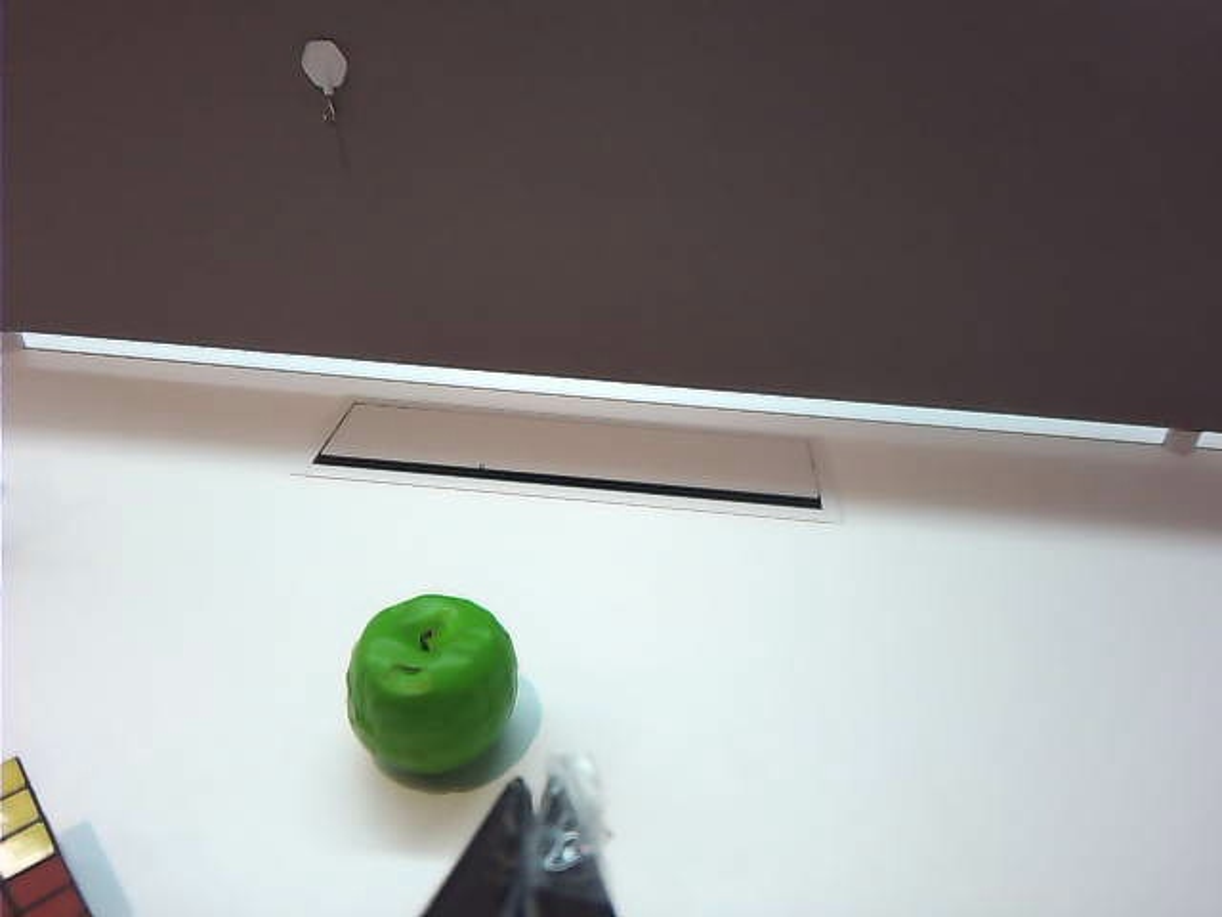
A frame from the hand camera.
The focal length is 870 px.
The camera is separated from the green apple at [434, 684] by 38 centimetres.
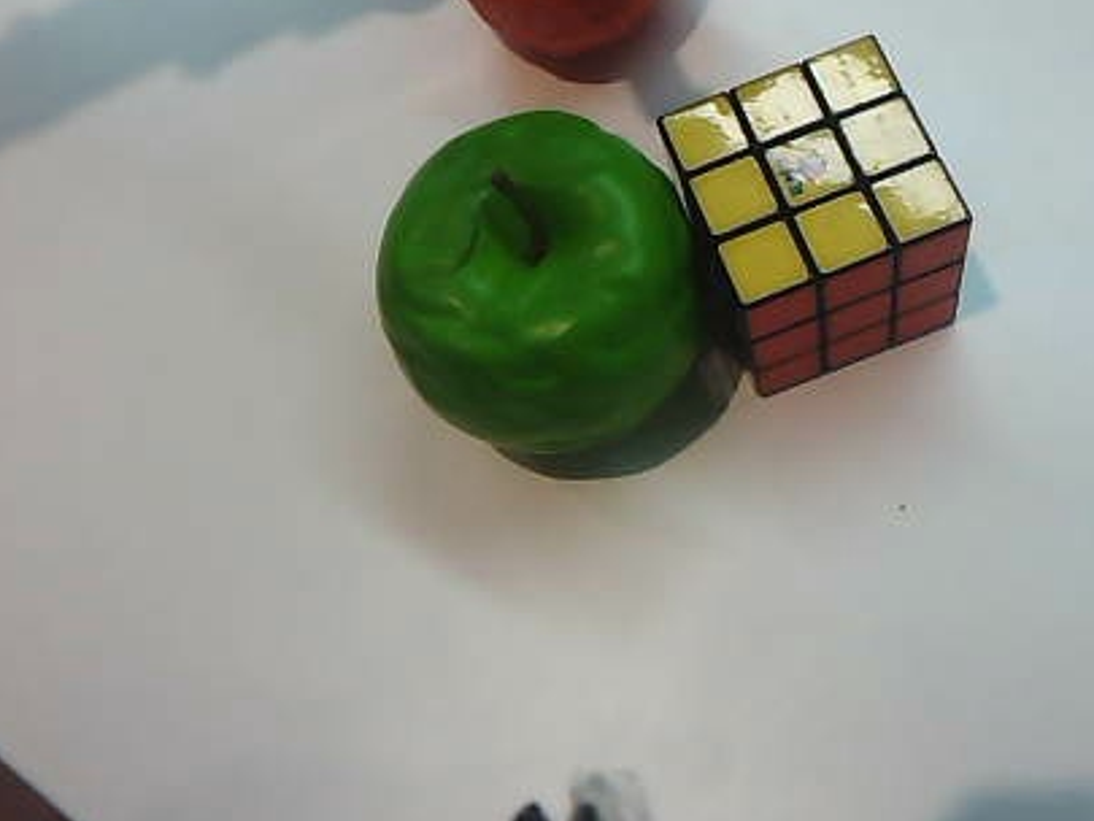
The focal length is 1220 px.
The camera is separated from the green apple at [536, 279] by 28 centimetres.
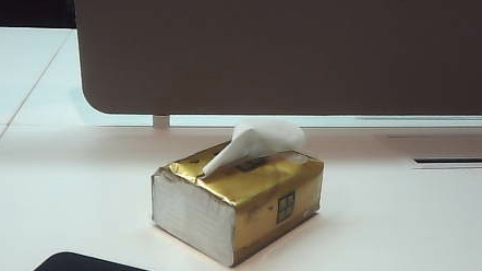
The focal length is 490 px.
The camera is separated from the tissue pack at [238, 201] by 39 centimetres.
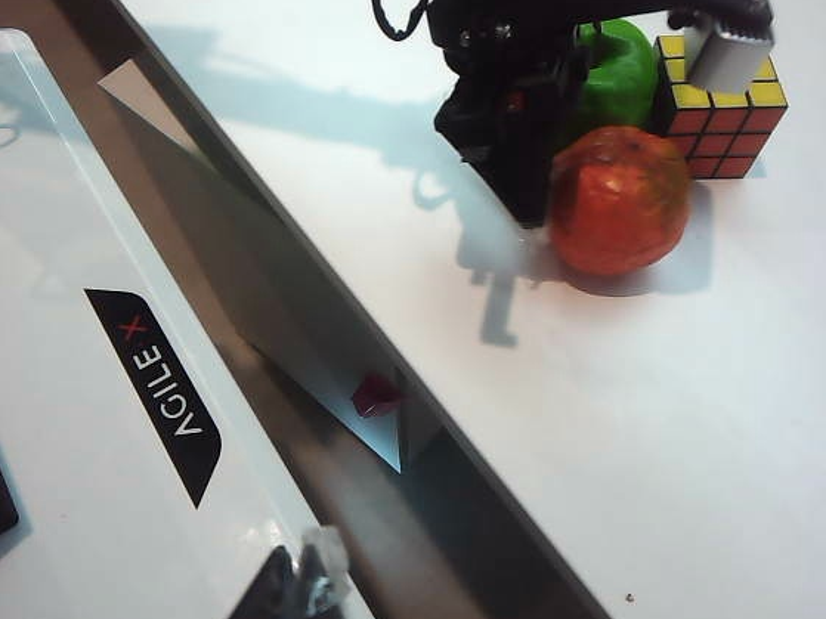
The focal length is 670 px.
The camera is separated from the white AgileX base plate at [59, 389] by 36 centimetres.
